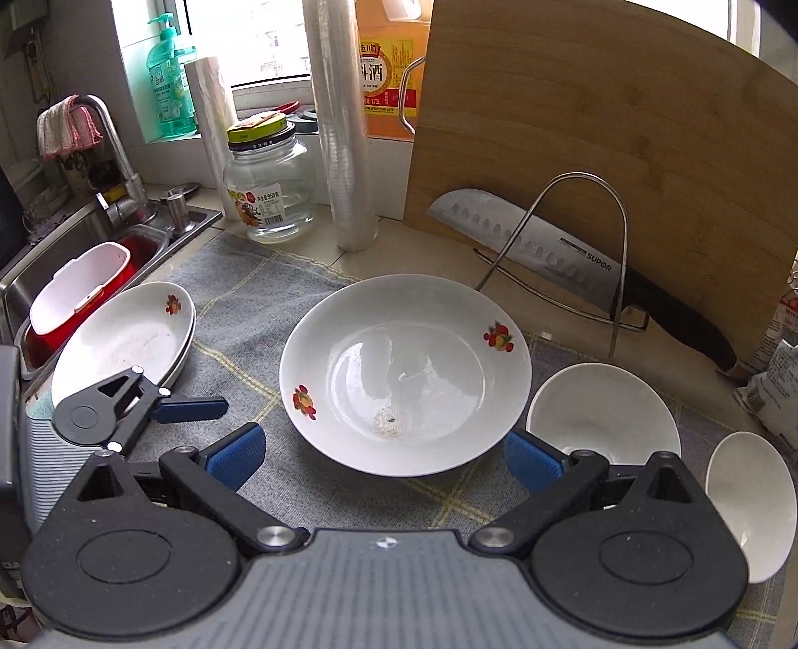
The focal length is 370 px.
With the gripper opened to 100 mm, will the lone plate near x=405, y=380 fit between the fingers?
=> No
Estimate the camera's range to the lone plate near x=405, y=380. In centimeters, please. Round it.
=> Looking through the camera, the lone plate near x=405, y=380 is about 28 cm away.
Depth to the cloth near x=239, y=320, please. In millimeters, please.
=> Measured from the camera, the cloth near x=239, y=320 is 347 mm away.
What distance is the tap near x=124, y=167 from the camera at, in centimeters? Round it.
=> Along the camera's viewing axis, the tap near x=124, y=167 is 48 cm out.
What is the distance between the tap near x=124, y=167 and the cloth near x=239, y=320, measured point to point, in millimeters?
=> The real-world distance between the tap near x=124, y=167 and the cloth near x=239, y=320 is approximately 448 mm.
